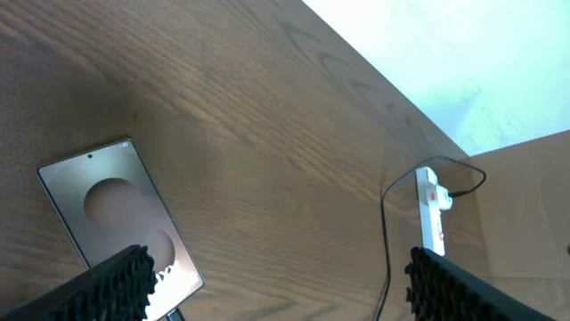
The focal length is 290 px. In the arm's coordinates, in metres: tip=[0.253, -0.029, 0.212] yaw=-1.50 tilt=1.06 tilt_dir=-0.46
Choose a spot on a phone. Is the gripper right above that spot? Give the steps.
Phone: pixel (100, 187)
Spot straight below the gripper: (114, 271)
Offset right in the picture ~ -0.028 m
Offset up in the picture ~ 0.068 m
Picture right, in the arm's axes = (cos(yaw), sin(yaw)) = (cos(-1.50), sin(-1.50)) = (0.071, -0.997)
Picture up, in the arm's axes = (-sin(yaw), cos(yaw)) = (0.997, 0.071)
Move = offset right * picture right + offset up * picture up = -0.028 * (0.071, -0.997) + 0.068 * (0.997, 0.071) = (0.066, 0.033) m
Goal = tip + move = (0.253, -0.029) + (0.066, 0.033) = (0.319, 0.004) m
Distance to move = sqrt(0.066**2 + 0.033**2) = 0.074 m
Lined up (within 0.02 m)? 0.074 >= 0.02, so no
